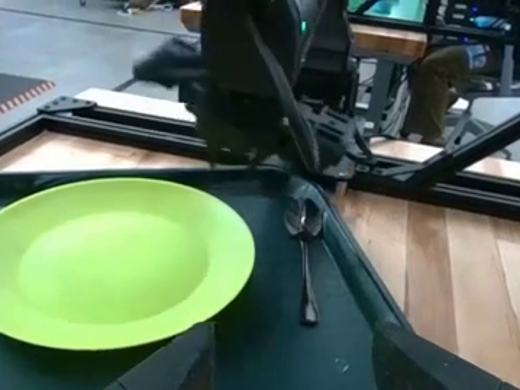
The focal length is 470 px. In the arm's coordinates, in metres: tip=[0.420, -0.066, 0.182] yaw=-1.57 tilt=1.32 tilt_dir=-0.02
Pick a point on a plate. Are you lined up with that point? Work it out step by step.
Plate: at (110, 260)
Spot straight below the gripper: below the image
Error right in the image ≈ -0.128 m
Error up in the image ≈ 0.269 m
Image right, in the arm's axes = (cos(yaw), sin(yaw)) = (cos(-1.57), sin(-1.57)) = (0.001, -1.000)
Image up, in the arm's axes = (-sin(yaw), cos(yaw)) = (1.000, 0.001)
Move = error right × image right + error up × image up = -0.128 × (0.001, -1.000) + 0.269 × (1.000, 0.001) = (0.269, 0.128) m
Goal = tip + move = (0.420, -0.066) + (0.269, 0.128) = (0.689, 0.062) m
Length of the move = √(0.269² + 0.128²) = 0.298 m
Lined up (within 0.02 m)? 0.298 ≥ 0.02, so no
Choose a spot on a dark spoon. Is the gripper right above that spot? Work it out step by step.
Dark spoon: at (303, 213)
Spot straight below the gripper: below the image
Error right in the image ≈ 0.052 m
Error up in the image ≈ 0.369 m
Image right, in the arm's axes = (cos(yaw), sin(yaw)) = (cos(-1.57), sin(-1.57)) = (0.001, -1.000)
Image up, in the arm's axes = (-sin(yaw), cos(yaw)) = (1.000, 0.001)
Move = error right × image right + error up × image up = 0.052 × (0.001, -1.000) + 0.369 × (1.000, 0.001) = (0.369, -0.052) m
Goal = tip + move = (0.420, -0.066) + (0.369, -0.052) = (0.789, -0.118) m
Length of the move = √(0.369² + (-0.052)²) = 0.373 m
Lined up (within 0.02 m)? 0.373 ≥ 0.02, so no
